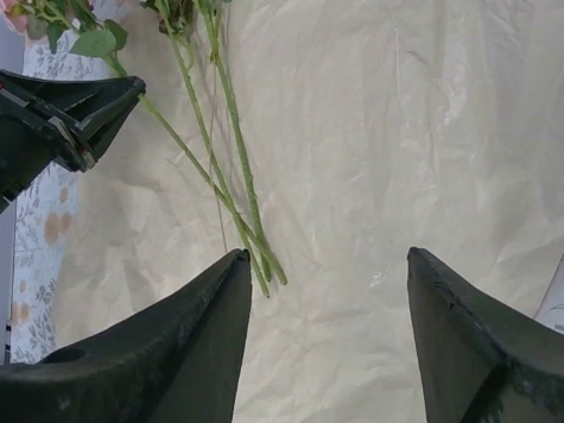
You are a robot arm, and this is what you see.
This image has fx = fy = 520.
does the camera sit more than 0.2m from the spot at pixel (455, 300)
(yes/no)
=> no
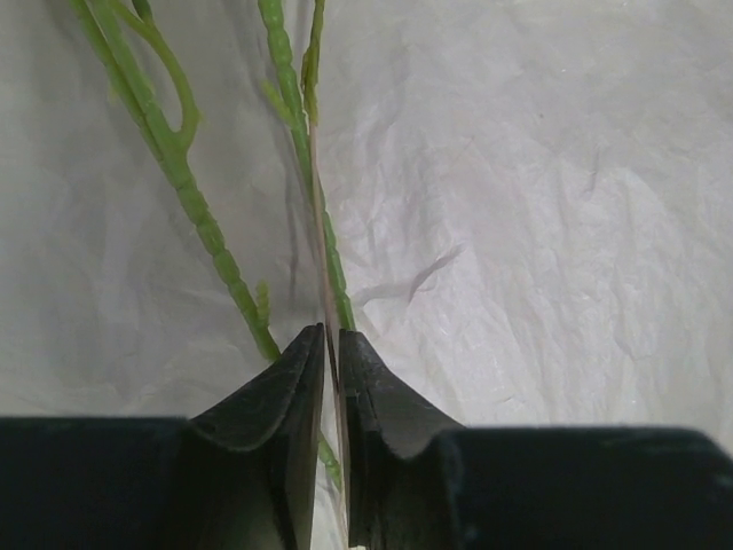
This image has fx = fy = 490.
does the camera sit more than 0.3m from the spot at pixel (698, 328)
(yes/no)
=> no
